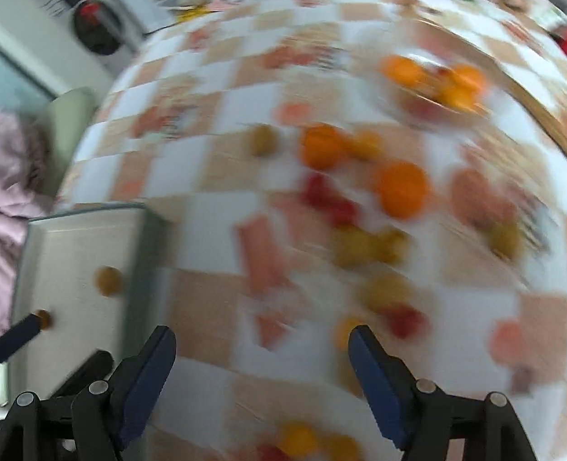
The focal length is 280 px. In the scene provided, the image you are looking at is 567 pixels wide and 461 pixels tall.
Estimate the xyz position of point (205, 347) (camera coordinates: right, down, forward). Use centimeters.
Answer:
(-5.4, 8.1, 17.7)

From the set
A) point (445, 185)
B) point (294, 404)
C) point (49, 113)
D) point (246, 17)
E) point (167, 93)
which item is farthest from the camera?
point (49, 113)

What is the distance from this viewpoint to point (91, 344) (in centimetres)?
19.3

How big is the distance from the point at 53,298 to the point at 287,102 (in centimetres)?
31.9

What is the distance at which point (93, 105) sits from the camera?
2.056 feet

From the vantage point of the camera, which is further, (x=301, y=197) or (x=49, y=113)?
(x=49, y=113)

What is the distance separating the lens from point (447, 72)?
0.18m

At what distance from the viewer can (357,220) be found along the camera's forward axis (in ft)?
0.56

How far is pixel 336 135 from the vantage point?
18.2 cm

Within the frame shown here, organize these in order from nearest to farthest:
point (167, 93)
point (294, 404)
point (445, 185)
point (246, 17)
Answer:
point (294, 404) → point (445, 185) → point (167, 93) → point (246, 17)

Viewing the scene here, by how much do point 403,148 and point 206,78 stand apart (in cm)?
24.1

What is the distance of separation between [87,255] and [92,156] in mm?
153

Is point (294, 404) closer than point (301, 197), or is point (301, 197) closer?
point (294, 404)

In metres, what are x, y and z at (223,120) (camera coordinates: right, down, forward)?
(-0.056, -0.109, 0.254)

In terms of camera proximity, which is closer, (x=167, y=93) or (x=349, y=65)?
(x=349, y=65)

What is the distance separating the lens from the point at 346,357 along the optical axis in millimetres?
154

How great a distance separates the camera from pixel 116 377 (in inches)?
2.59

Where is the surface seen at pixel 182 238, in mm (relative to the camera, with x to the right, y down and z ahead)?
(-81, 6, 214)

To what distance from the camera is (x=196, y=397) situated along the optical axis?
16.4cm

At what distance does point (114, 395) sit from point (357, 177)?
192 mm

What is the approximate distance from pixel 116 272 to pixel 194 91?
0.722 ft

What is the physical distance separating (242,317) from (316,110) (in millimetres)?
182

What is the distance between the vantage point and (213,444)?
14.7 cm
